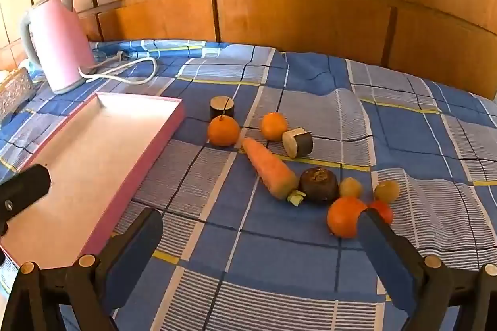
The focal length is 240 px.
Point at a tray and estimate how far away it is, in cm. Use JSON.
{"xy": [97, 157], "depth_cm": 23.6}
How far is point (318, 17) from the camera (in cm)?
45.6
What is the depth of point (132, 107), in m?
0.296
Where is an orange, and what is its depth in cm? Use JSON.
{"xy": [344, 212], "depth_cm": 17.2}
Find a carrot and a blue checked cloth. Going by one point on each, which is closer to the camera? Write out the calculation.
Carrot: pixel (278, 178), depth ≈ 20.2 cm
Blue checked cloth: pixel (247, 286), depth ≈ 15.1 cm
Comparison: 15.1 < 20.2
Answer: blue checked cloth
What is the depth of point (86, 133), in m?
0.262
